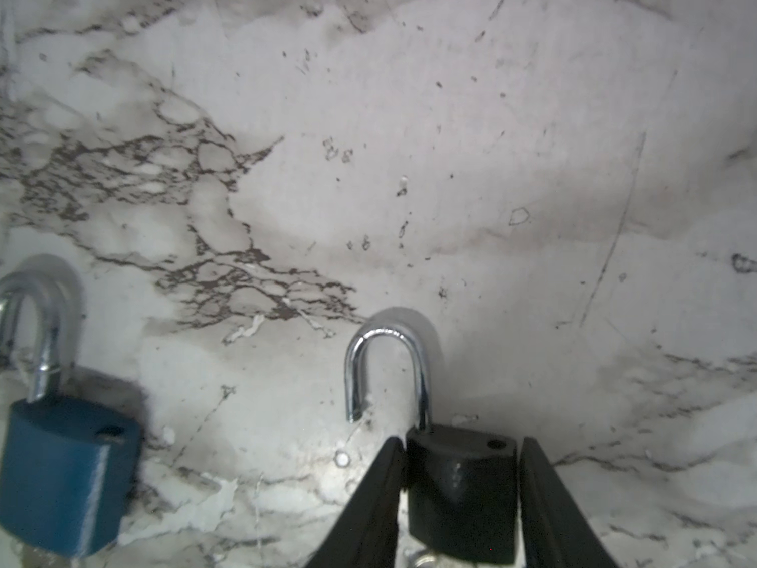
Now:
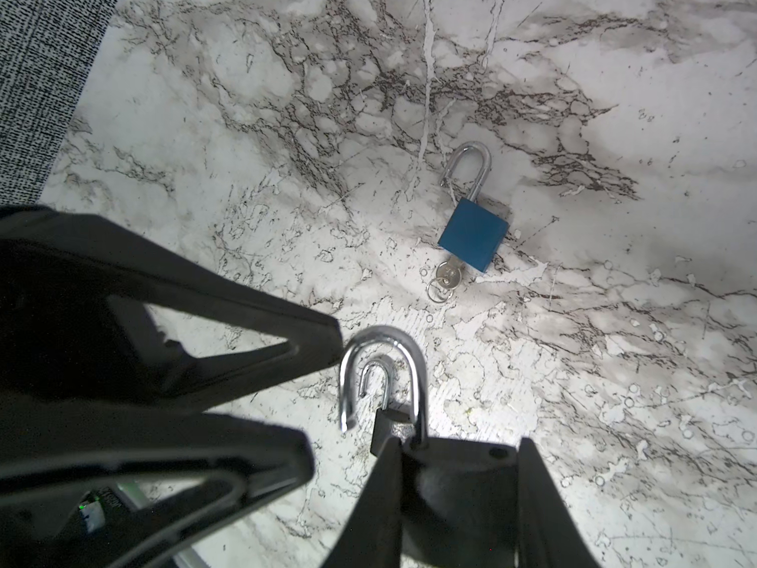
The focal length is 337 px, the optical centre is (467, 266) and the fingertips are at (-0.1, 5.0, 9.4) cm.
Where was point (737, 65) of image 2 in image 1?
[474, 19]
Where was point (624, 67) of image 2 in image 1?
[275, 57]
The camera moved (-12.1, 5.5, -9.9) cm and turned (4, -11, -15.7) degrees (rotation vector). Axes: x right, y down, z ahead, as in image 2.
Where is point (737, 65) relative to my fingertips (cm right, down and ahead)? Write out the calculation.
Match in image 1: (474, 19)
Lens distortion: small
Corrected for the turn = (474, 19) rotated by (-4, 11, 15.7) degrees = (601, 64)
Disparity in x = 601 - 737 = -136 px
Pixels from centre = 601 - 467 = 134 px
Depth = (focal length * move right - pixels from centre * move ahead) / disparity = (337 * (-12.1) - 134 * (-9.9)) / (-136) = (-4077.7 - (-1326.6)) / (-136) = -2751.1 / (-136) = 20.2 cm
Right of the camera ≈ 16.3 cm
Down from the camera ≈ -11.3 cm
From the fingertips = (right, down, depth) - fingertips = (16.3, -11.3, 20.2) - (-0.1, 5.0, 9.4) = (16.4, -16.3, 10.8) cm
Is that point where the fingertips would close? no
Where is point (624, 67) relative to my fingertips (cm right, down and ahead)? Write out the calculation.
Match in image 1: (275, 57)
Lens distortion: small
Corrected for the turn = (275, 57) rotated by (-4, 11, 15.7) degrees = (410, 70)
Disparity in x = 410 - 624 = -214 px
Pixels from centre = 410 - 467 = -57 px
Depth = (focal length * move right - pixels from centre * move ahead) / disparity = (337 * (-12.1) - (-57) * (-9.9)) / (-214) = (-4077.7 - 564.3) / (-214) = -4642 / (-214) = 21.7 cm
Right of the camera ≈ 10.2 cm
Down from the camera ≈ -12.0 cm
From the fingertips = (right, down, depth) - fingertips = (10.2, -12.0, 21.7) - (-0.1, 5.0, 9.4) = (10.3, -17.0, 12.3) cm
Is that point where the fingertips would close? no
